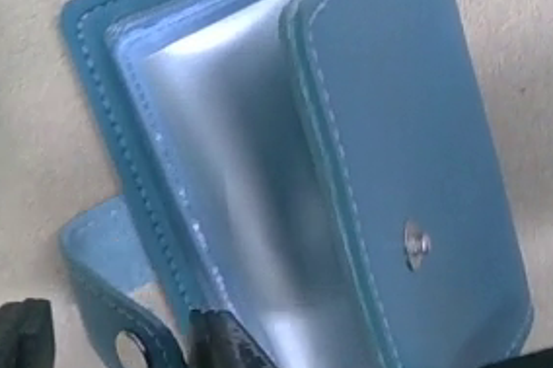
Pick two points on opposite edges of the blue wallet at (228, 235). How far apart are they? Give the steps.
Physical size ≈ 9.2 cm
Opposite edges: (70, 277), (498, 164)
Size in the image = sqrt((498 - 70)^2 + (277 - 164)^2) = 443 px
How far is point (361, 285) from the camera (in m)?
0.132
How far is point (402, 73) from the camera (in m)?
0.143
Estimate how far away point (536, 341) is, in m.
0.216
